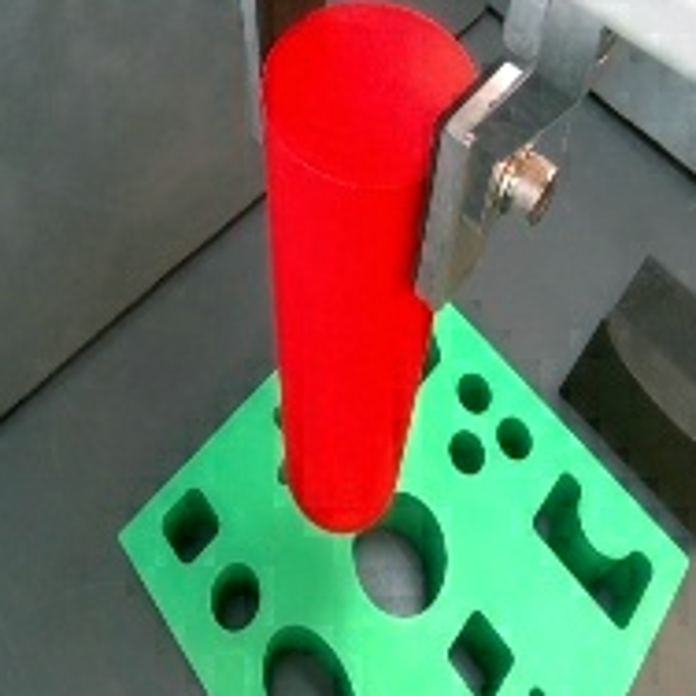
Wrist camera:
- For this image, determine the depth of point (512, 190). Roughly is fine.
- 0.12 metres, roughly.
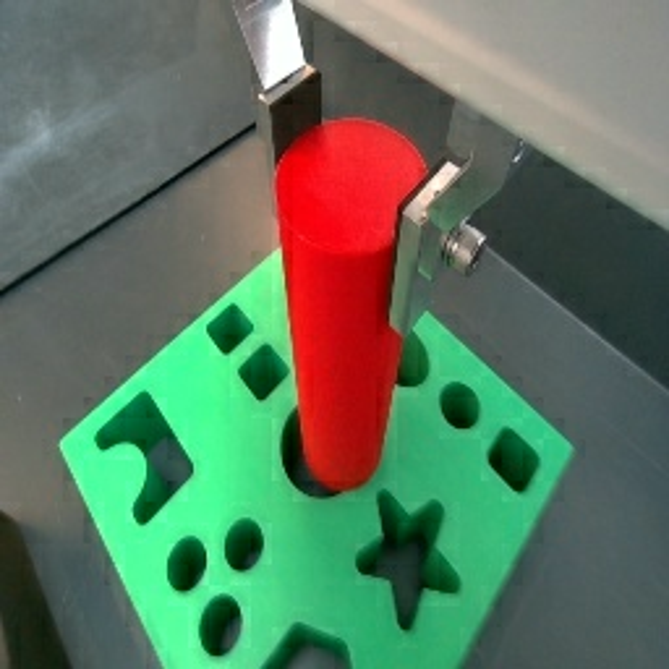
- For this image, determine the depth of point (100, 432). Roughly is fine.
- 0.26 metres, roughly.
